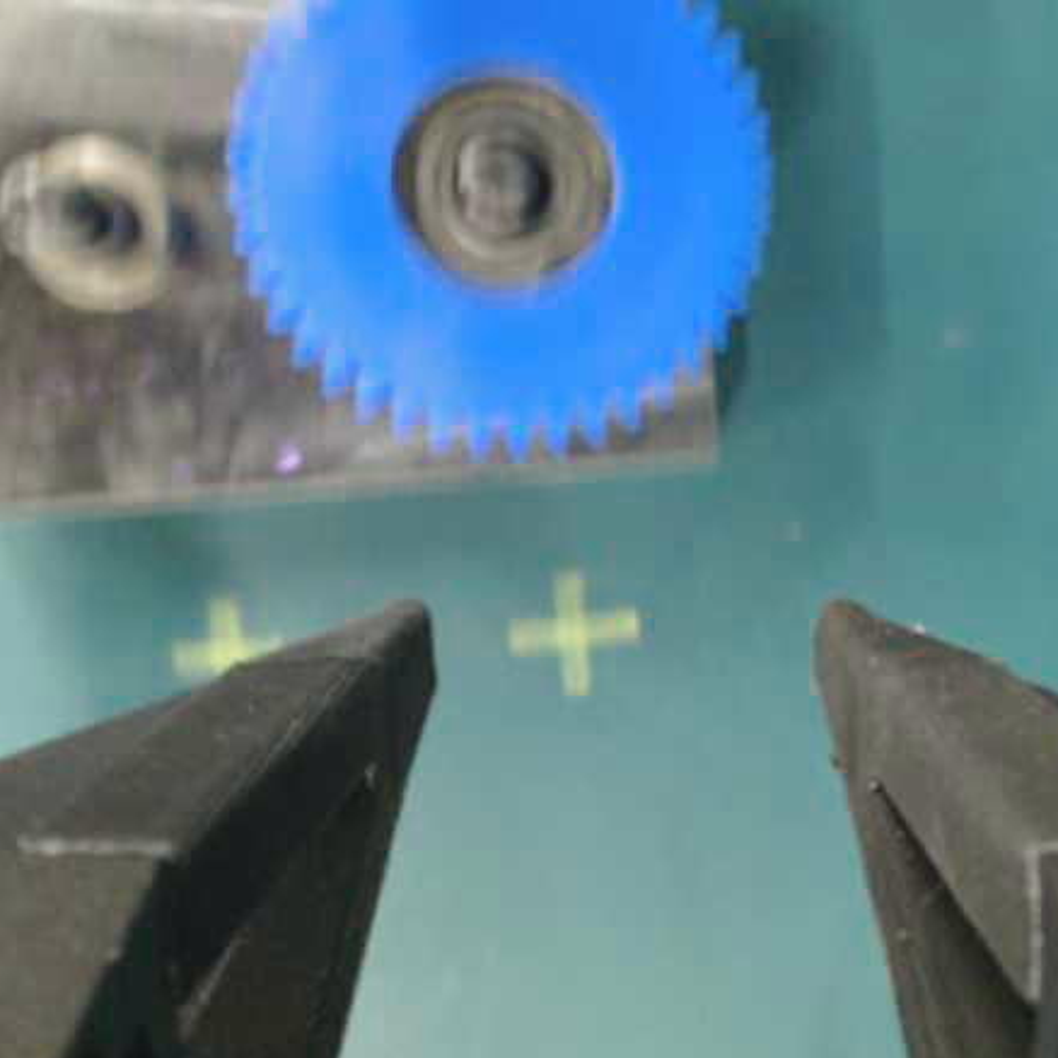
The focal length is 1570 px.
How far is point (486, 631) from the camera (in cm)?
32.7
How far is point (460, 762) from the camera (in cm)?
33.1
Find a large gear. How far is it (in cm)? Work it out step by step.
Location: (549, 344)
Opposite edges: (240, 229), (766, 229)
Size in pixels = 766 - 240 = 526 px
Actual size ≈ 8.3 cm
Distance = focal length * actual size / size in pixels = 1570 * 8.3 / 526 = 24.8 cm
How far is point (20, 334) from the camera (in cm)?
29.0
